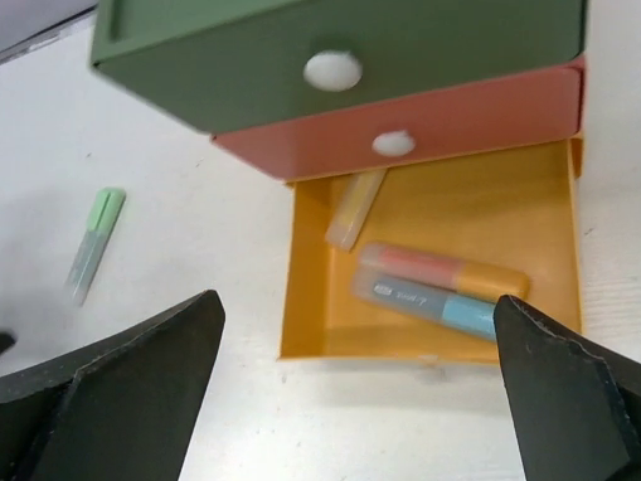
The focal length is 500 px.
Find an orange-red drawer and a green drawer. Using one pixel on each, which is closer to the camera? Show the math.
Orange-red drawer: at (527, 108), depth ≈ 23.1 cm
Green drawer: at (210, 27), depth ≈ 17.0 cm
Depths: 17.0 < 23.1
Answer: green drawer
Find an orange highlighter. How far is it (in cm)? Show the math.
Position in the image: (480, 280)
Edges: (360, 255), (528, 290)
Span in pixels = sqrt((528 - 360)^2 + (290 - 255)^2) = 172 px
True span ≈ 11.9 cm
Depth = focal length * true span / span in pixels = 500 * 11.9 / 172 = 34.6 cm
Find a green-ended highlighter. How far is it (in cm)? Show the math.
Position in the image: (110, 198)
Edges: (71, 295), (115, 187)
Span in pixels = sqrt((115 - 71)^2 + (295 - 187)^2) = 117 px
True span ≈ 11.1 cm
Depth = focal length * true span / span in pixels = 500 * 11.1 / 117 = 47.4 cm
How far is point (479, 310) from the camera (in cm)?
31.5
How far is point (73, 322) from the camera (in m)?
0.48
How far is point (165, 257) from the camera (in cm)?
45.0
